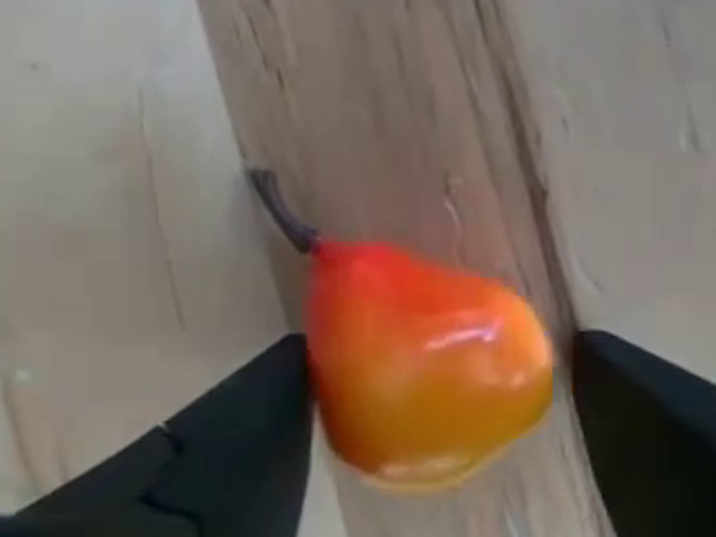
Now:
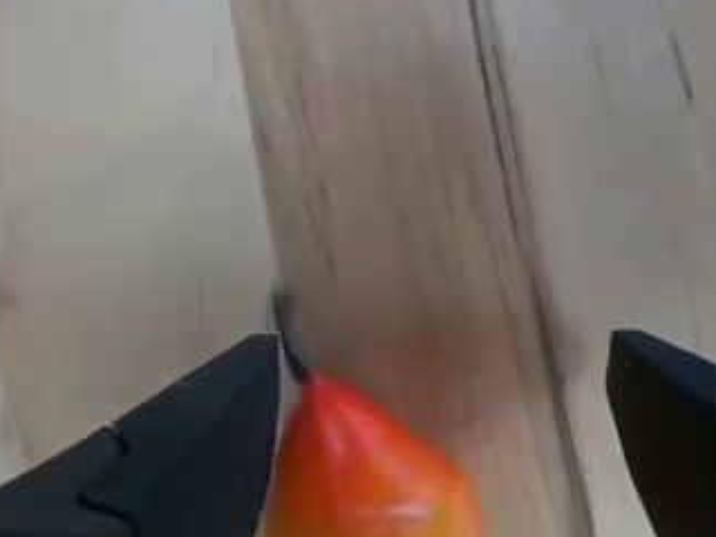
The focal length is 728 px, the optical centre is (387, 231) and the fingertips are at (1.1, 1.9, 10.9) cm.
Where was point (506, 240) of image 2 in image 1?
[473, 34]
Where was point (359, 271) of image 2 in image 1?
[311, 91]
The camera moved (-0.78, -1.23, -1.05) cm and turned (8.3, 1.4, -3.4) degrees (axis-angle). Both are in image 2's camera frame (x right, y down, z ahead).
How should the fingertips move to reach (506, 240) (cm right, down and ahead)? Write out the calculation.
Match in image 1: (473, 34)
Lens distortion: small
Corrected for the turn = (473, 34) rotated by (-8.3, -1.4, 3.4) degrees = (461, 149)
Shift in y = 149 − 240 = -91 px
Pixels from centre = 149 − 231 = -82 px
Depth = (focal length × move down − pixels from centre × move ahead) ÷ shift = (728 × (-1.23) − (-82) × (-1.05)) ÷ (-91) = (-895.44 − 86.1) ÷ (-91) = -981.54 ÷ (-91) = 10.8 cm
Right of the camera = (x − centre x) × depth ÷ focal length = (506 − 387) × 10.8 ÷ 728 = 1.8 cm
Down from the camera = (y − centre y) × depth ÷ focal length = (240 − 231) × 10.8 ÷ 728 = 0.1 cm
Offset = (right, down, depth) − fingertips = (1.8, 0.1, 10.8) − (1.1, 1.9, 10.9) = (0.7, -1.8, -0.1) cm
Between the fingers? maybe
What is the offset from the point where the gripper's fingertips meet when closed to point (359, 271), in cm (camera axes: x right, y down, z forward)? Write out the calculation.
Match in image 1: (311, 91)
Lens distortion: small
Corrected for the turn = (311, 91) rotated by (-8.3, -1.4, 3.4) degrees = (300, 193)
Shift in y = 193 − 271 = -78 px
Pixels from centre = 193 − 231 = -38 px
Depth = (focal length × move down − pixels from centre × move ahead) ÷ shift = (728 × (-1.23) − (-38) × (-1.05)) ÷ (-78) = (-895.44 − 39.9) ÷ (-78) = -935.34 ÷ (-78) = 12.0 cm
Right of the camera = (x − centre x) × depth ÷ focal length = (359 − 387) × 12.0 ÷ 728 = -0.5 cm
Down from the camera = (y − centre y) × depth ÷ focal length = (271 − 231) × 12.0 ÷ 728 = 0.7 cm
Offset = (right, down, depth) − fingertips = (-0.5, 0.7, 12.0) − (1.1, 1.9, 10.9) = (-1.6, -1.2, 1.1) cm
Between the fingers? maybe
